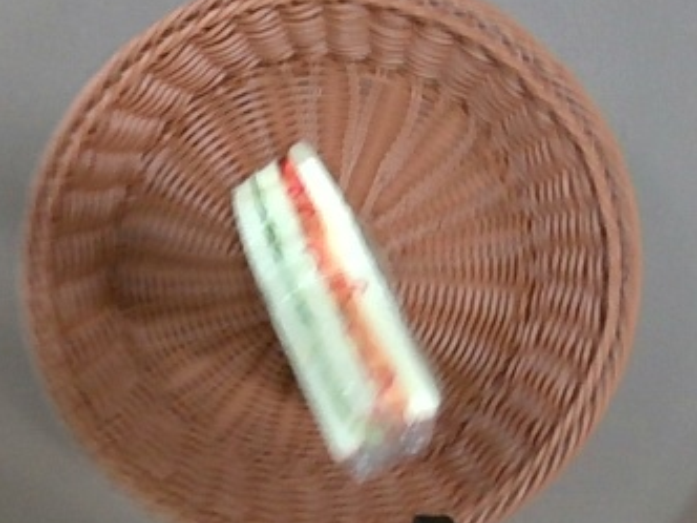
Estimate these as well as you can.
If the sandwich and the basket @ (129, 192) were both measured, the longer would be the basket.
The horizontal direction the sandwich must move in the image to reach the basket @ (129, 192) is left.
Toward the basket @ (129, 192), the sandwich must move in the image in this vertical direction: up.
